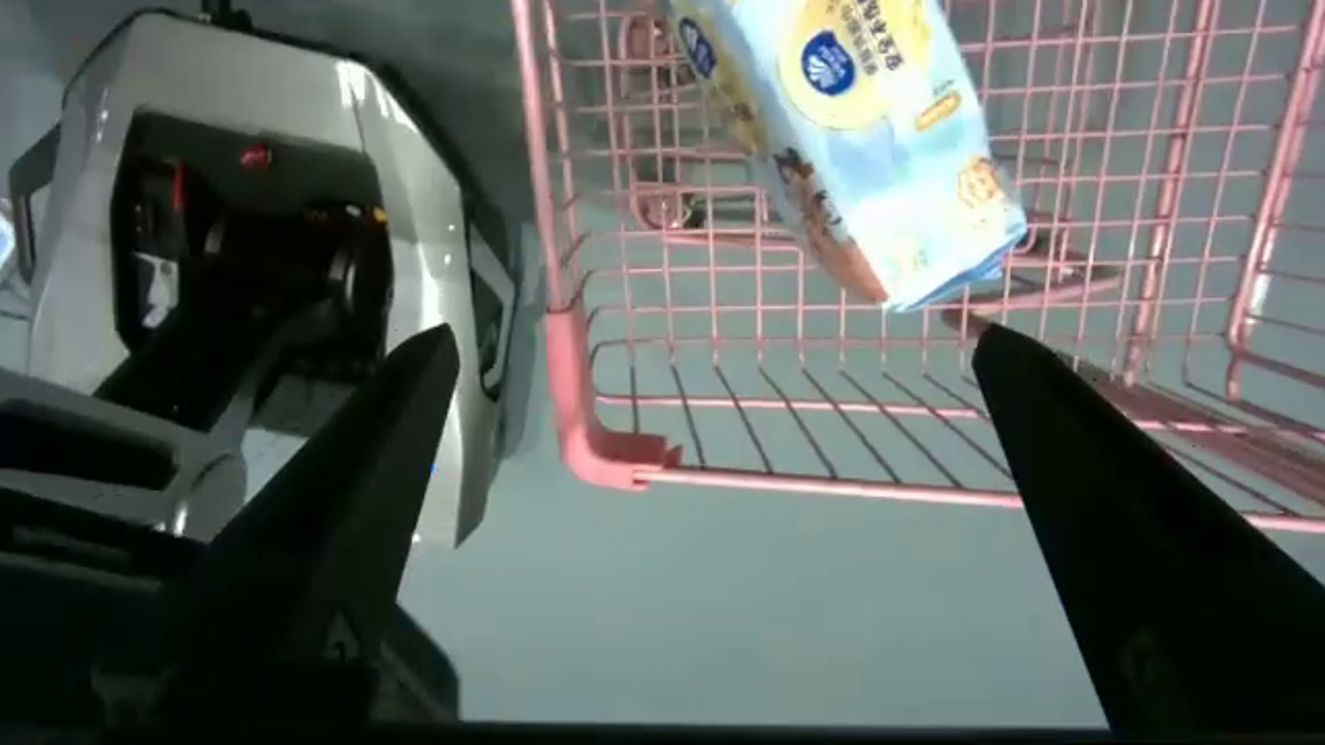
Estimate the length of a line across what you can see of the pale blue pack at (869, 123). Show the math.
Actual span ≈ 9.2 cm
Edge pixels: (756, 169), (969, 83)
Span in pixels = √((969 - 756)² + (169 - 83)²) = 230 px
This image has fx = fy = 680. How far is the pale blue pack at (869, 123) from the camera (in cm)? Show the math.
Depth = focal length · actual span / span in pixels = 680 · 9.2 / 230 = 27.2 cm
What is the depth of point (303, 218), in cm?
83.0
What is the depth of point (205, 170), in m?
0.820
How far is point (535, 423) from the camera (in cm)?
112.1
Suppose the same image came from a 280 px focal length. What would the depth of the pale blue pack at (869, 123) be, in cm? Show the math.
Depth = focal length · actual span / span in pixels = 280 · 9.2 / 230 = 11.2 cm
